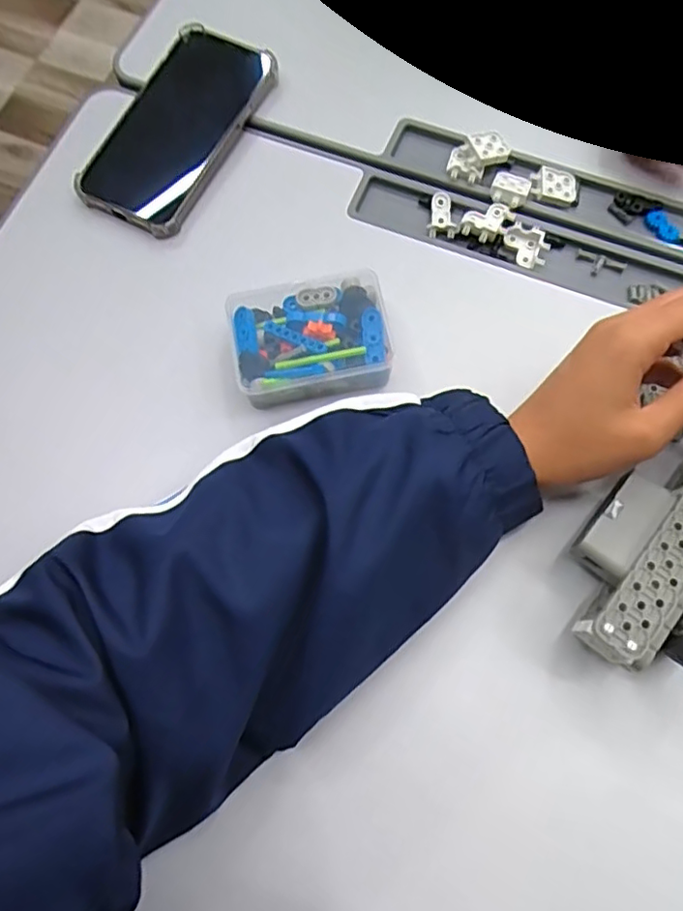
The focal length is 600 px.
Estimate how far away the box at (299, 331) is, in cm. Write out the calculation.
Opposite edges: (233, 352), (387, 326)
Actual size across the view ≈ 9.7 cm
Size in pixels = √((387 − 233)² + (352 − 326)²) = 156 px
Distance = focal length × actual size / size in pixels = 600 × 9.7 / 156 = 37.3 cm
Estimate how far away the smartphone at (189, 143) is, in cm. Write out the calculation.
Opposite edges: (235, 41), (119, 218)
Actual size across the view ≈ 15.3 cm
Size in pixels = √((235 − 119)² + (218 − 41)²) = 212 px
Distance = focal length × actual size / size in pixels = 600 × 15.3 / 212 = 43.3 cm
